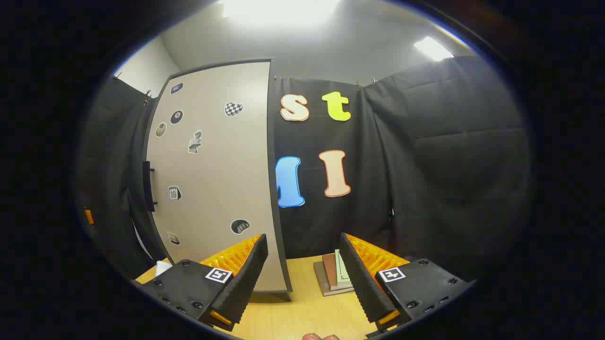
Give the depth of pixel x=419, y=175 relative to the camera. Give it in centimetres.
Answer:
56.6 centimetres.
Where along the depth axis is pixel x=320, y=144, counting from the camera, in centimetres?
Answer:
102.3 centimetres.
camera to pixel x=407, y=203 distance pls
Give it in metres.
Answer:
0.615 metres.
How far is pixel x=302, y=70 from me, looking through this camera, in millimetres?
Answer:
963 millimetres.
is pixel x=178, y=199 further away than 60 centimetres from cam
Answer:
Nope.
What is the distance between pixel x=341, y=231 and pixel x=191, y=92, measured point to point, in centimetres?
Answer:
119.0 centimetres.
